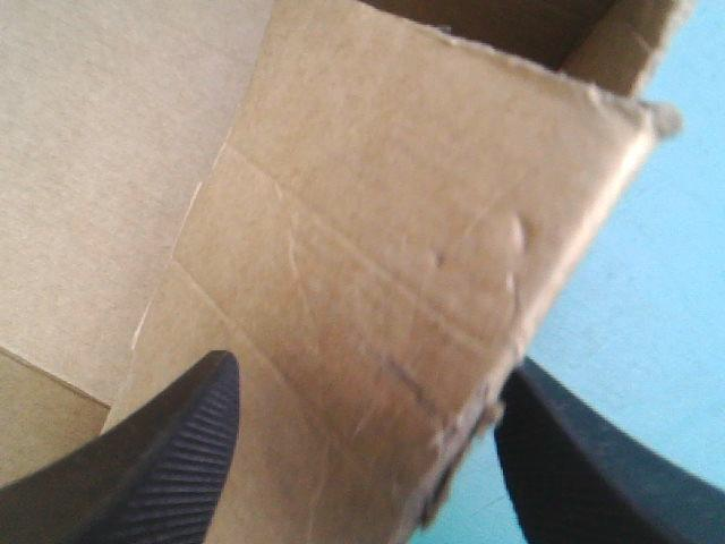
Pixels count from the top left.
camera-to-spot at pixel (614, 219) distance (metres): 0.207
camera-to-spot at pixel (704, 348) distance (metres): 0.208
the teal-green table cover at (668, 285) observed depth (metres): 0.207
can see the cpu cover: no
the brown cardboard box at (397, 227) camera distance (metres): 0.125
